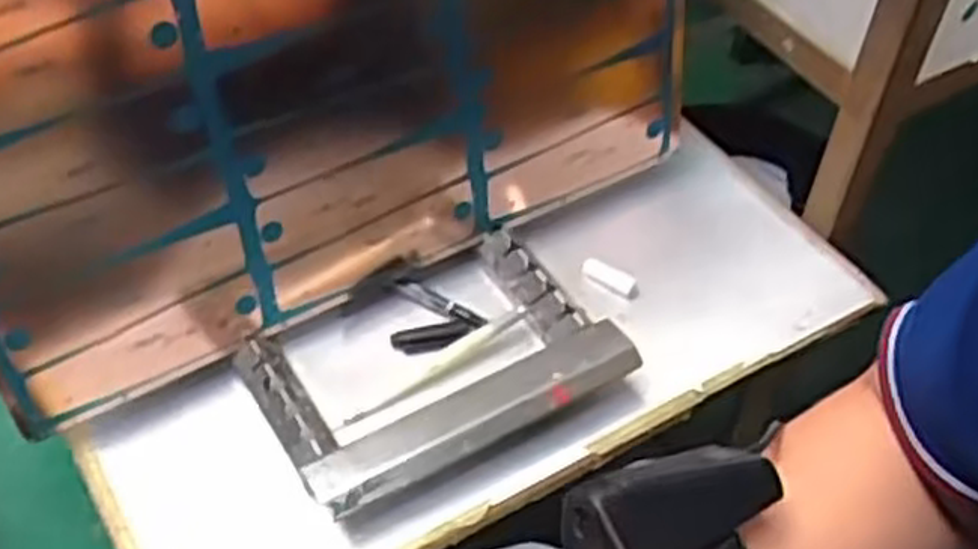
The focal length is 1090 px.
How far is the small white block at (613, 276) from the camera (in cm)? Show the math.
Edge pixels: (582, 264), (638, 293)
True size ≈ 3.9 cm
Size in pixels = √((638 - 582)² + (293 - 264)²) = 63 px
Depth = focal length × true size / size in pixels = 1090 × 3.9 / 63 = 67.5 cm
